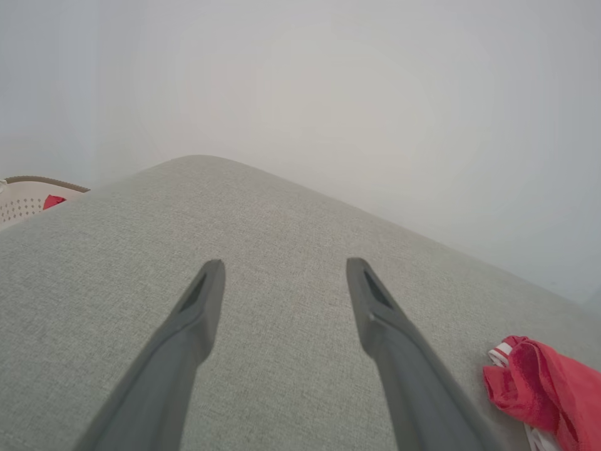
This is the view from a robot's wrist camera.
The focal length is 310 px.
- How far does the garment @ (x=579, y=401) lie from the point of view of this shot?
- I'd estimate 0.225 m.
- Give me the range from the camera to the point at (x=131, y=47).
- Somewhere near 0.705 m.
- Is the point at (x=479, y=173) or the point at (x=534, y=67) the nearer one?
- The point at (x=534, y=67), by the look of it.
- Is it the point at (x=347, y=433) or the point at (x=159, y=360) that's closer to the camera?
- Should be the point at (x=159, y=360).
- More than 0.53 m between the camera and the point at (x=360, y=406)?
- no
- From this vantage point, how far off is the point at (x=322, y=279)?
- Close to 0.326 m.
